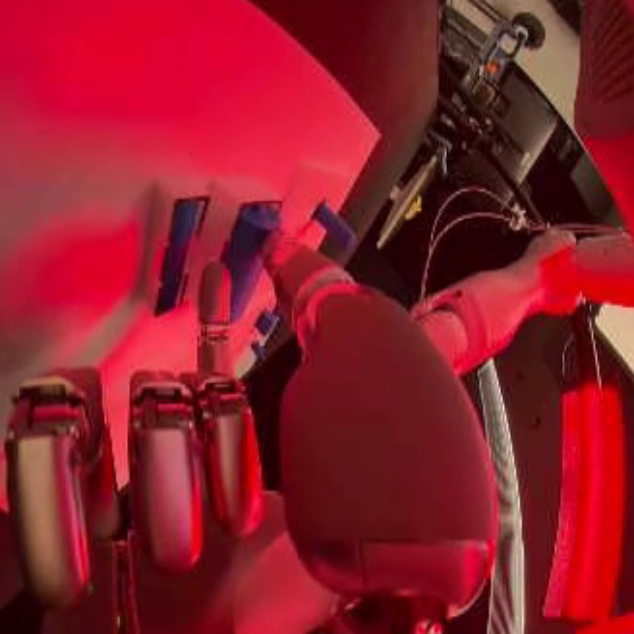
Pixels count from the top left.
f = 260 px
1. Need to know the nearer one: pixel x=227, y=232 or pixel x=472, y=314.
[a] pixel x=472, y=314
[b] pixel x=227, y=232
[b] pixel x=227, y=232
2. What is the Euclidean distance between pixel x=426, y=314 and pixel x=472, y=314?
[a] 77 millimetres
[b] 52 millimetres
[a] 77 millimetres
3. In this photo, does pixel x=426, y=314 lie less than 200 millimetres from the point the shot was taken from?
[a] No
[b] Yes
[a] No
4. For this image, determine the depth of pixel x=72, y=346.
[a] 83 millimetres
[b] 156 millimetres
[a] 83 millimetres
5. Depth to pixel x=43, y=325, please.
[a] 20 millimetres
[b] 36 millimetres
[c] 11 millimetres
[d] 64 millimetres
[d] 64 millimetres
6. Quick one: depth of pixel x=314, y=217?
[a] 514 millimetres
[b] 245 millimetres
[b] 245 millimetres
